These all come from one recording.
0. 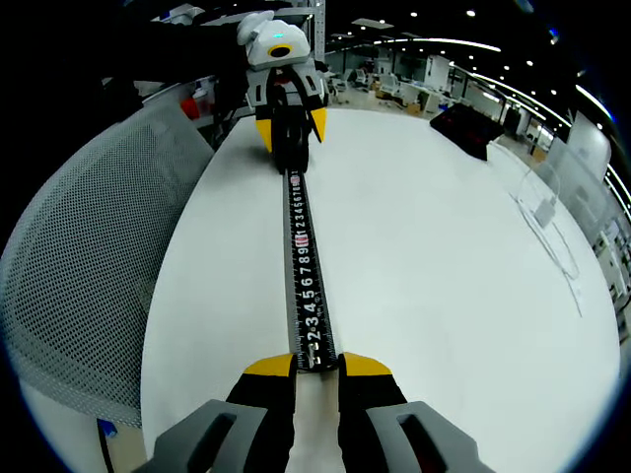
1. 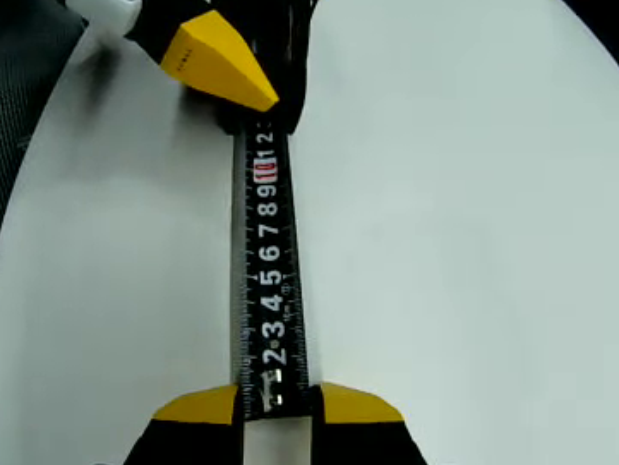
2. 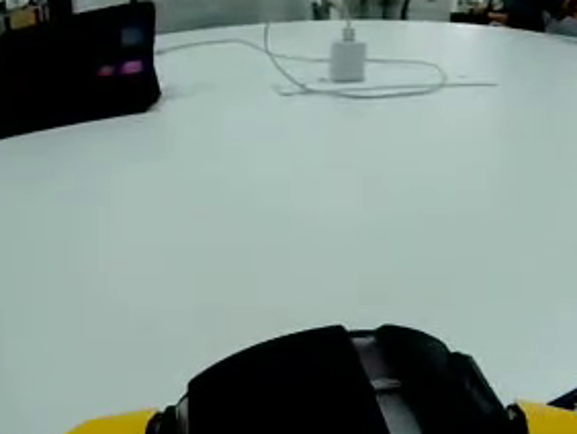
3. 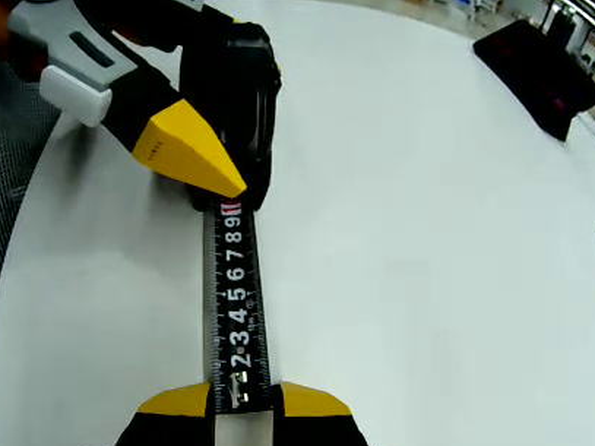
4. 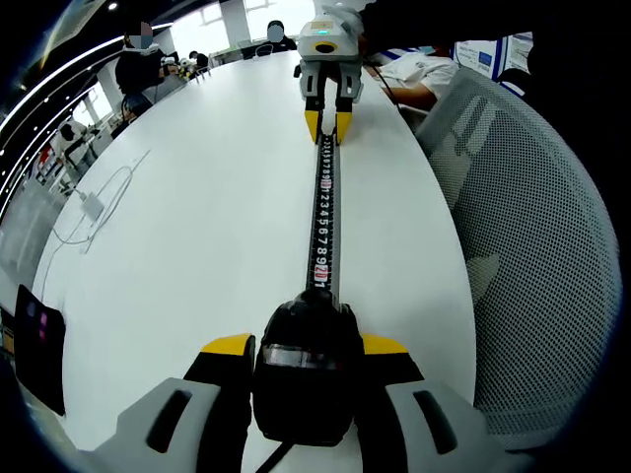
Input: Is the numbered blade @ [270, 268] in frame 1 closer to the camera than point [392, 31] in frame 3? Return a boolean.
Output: True
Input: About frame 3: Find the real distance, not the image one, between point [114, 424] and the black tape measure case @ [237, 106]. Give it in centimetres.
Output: 15.8 centimeters.
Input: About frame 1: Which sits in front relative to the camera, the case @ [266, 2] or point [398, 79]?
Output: The case @ [266, 2].
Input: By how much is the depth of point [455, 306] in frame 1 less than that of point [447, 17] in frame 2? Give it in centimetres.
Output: 299.4 centimeters.
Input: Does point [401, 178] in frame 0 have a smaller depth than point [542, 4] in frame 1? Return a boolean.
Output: True
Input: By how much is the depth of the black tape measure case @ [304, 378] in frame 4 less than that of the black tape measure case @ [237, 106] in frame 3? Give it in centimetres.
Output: 6.5 centimeters.
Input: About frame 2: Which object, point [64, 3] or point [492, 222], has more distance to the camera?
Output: Point [64, 3].
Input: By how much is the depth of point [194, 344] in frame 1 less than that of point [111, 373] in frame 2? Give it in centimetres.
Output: 4.7 centimeters.
